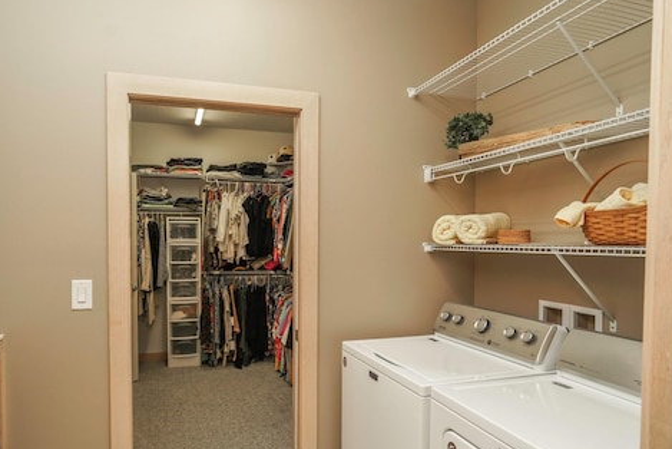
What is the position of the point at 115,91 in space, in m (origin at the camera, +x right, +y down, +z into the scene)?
(-0.93, -0.55, 1.73)

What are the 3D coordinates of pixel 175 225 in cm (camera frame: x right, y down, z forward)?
(-175, 2, 445)

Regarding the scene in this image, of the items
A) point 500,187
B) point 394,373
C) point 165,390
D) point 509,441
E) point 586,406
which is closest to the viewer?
point 509,441

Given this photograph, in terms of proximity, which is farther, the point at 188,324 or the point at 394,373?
the point at 188,324

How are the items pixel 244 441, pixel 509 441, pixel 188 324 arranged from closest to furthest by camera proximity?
1. pixel 509 441
2. pixel 244 441
3. pixel 188 324

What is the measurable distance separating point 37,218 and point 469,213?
6.85 ft

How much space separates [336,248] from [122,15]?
1.39 m

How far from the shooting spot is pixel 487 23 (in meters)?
2.40

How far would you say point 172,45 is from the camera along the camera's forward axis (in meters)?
1.85

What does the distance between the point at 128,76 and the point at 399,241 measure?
1.48 m

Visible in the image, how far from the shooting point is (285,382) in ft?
13.0

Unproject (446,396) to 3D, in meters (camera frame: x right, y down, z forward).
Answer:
(0.34, 0.54, 1.31)

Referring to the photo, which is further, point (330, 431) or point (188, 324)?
point (188, 324)

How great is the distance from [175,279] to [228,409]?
68.2 inches

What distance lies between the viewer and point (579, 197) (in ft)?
6.04

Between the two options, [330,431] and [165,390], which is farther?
[165,390]

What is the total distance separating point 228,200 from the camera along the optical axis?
14.9 ft

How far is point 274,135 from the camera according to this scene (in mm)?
5295

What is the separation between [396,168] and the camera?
2246 mm

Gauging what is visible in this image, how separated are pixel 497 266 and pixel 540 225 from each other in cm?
33

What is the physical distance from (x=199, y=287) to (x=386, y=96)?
3.16m

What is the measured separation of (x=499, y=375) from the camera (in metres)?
1.53

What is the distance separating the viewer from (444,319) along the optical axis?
214 cm
